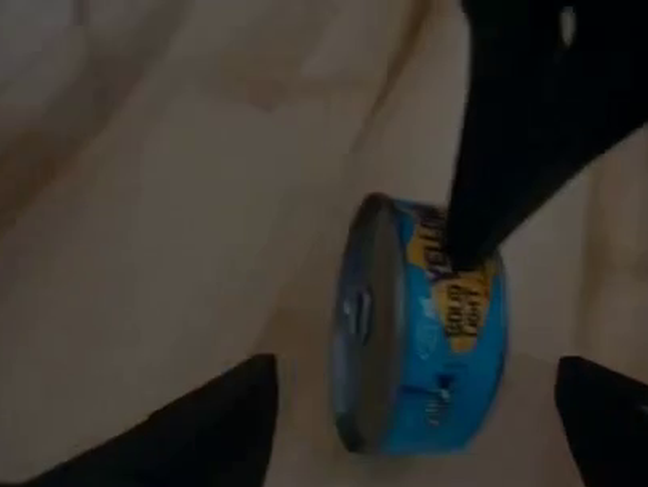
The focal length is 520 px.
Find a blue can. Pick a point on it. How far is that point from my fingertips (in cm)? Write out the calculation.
Where the fingertips would meet: at (426, 383), depth: about 11.0 cm
Blue can: at (418, 330), depth: about 13.1 cm
Ahead = object depth - fingertip depth = 13.1 - 11.0 = 2.1 cm
Right of the fingertips: about 0.0 cm
Down from the fingertips: about -1.0 cm
Distance = sqrt(ahead^2 + right^2 + down^2) = sqrt(2.1^2 + 0.0^2 + (-1.0)^2) = 2.3 cm
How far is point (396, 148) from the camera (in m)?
0.280
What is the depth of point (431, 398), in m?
0.137
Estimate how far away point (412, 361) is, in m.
0.132
